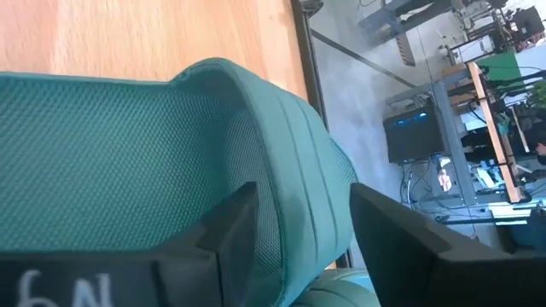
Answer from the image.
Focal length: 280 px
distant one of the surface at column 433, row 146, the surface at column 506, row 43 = the surface at column 506, row 43
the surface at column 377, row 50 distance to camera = 3.33 meters
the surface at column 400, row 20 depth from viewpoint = 3.50 meters
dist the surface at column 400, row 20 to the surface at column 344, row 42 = 1.28 meters
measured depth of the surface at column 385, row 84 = 3.27 meters
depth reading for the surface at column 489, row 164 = 2.74 meters
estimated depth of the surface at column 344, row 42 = 2.78 meters
